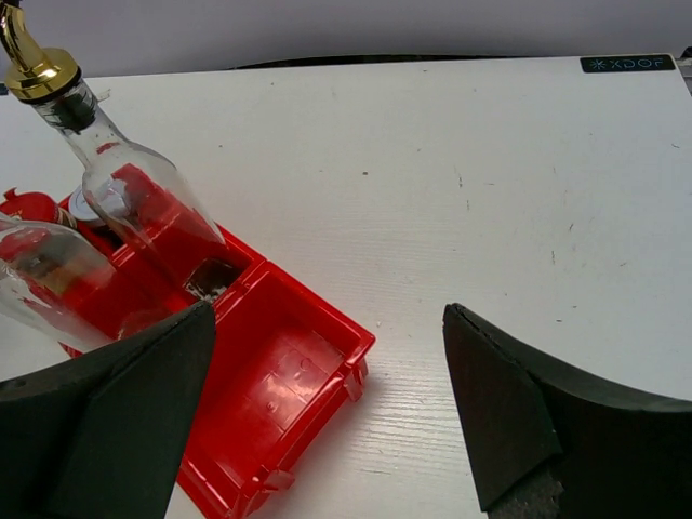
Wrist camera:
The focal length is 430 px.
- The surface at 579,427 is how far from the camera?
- It's 64 mm away.
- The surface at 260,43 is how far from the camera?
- It's 657 mm away.
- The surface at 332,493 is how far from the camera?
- It's 340 mm away.
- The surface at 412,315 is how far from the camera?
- It's 411 mm away.
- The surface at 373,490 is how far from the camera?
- It's 338 mm away.
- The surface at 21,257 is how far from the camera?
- It's 245 mm away.
